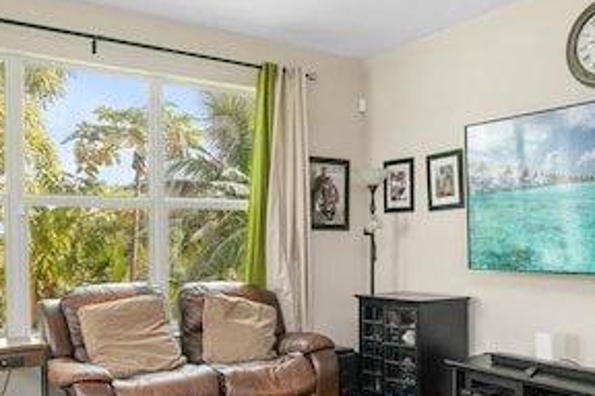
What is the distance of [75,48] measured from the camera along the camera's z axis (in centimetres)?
421

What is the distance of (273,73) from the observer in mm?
4867

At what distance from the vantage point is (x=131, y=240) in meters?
4.46

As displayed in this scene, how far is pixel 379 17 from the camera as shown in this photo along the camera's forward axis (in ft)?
14.7

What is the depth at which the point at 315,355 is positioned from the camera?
4037mm

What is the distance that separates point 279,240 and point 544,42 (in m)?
2.25

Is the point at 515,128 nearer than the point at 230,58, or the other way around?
the point at 515,128

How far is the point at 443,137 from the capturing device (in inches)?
185

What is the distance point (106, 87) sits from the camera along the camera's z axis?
4444mm

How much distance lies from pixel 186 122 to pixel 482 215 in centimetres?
224

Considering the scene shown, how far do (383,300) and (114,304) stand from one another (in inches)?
71.9

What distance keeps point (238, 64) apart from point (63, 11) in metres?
1.26

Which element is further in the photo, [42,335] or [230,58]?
[230,58]

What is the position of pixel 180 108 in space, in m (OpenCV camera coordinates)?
(-0.85, -0.65, 4.74)

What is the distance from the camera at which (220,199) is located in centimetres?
485

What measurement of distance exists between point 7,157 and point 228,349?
184cm

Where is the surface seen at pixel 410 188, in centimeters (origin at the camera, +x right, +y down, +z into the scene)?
(90, -6, 498)

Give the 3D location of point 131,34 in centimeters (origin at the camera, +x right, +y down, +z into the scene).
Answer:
(-113, -111, 442)

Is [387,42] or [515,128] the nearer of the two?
[515,128]

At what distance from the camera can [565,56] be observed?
3857 millimetres

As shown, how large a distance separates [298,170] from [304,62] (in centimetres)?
93
